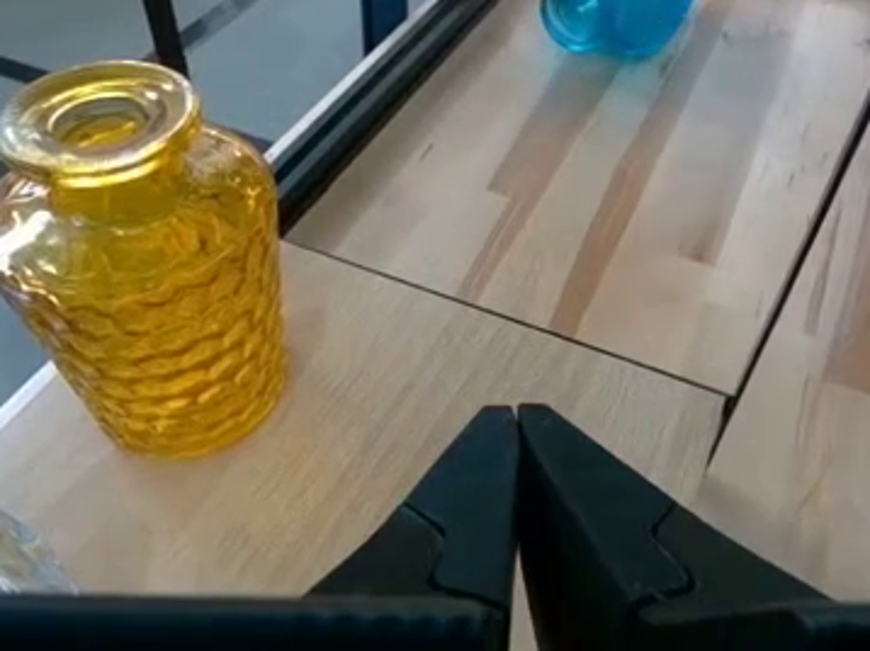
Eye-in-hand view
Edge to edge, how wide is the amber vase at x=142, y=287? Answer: 72 mm
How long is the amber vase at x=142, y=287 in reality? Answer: 109 mm
